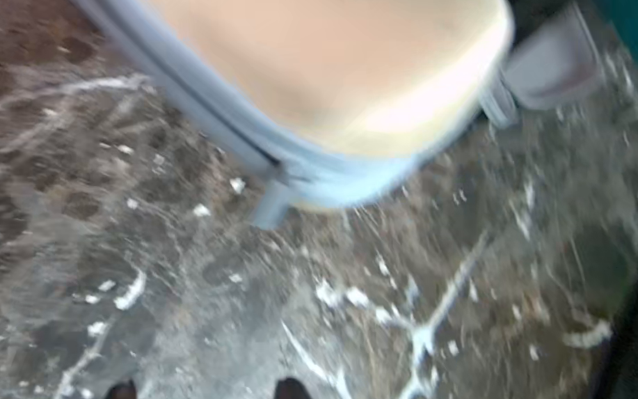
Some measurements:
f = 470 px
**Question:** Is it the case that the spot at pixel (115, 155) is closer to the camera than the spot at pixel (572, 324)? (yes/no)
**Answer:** Yes

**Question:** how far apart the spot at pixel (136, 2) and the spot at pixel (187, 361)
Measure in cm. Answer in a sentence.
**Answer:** The distance from the spot at pixel (136, 2) to the spot at pixel (187, 361) is 19 centimetres.

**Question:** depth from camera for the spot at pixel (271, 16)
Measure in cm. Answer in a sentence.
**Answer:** The distance from the camera to the spot at pixel (271, 16) is 11 centimetres.

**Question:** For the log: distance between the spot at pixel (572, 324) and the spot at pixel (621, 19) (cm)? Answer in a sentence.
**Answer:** The distance of the spot at pixel (572, 324) from the spot at pixel (621, 19) is about 36 centimetres.

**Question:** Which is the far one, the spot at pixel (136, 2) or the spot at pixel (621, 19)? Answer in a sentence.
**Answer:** Of the two, the spot at pixel (136, 2) and the spot at pixel (621, 19), the farther is the spot at pixel (621, 19).

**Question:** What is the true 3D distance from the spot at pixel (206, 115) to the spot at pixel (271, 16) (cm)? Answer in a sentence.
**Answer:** The spot at pixel (206, 115) and the spot at pixel (271, 16) are 3 centimetres apart.

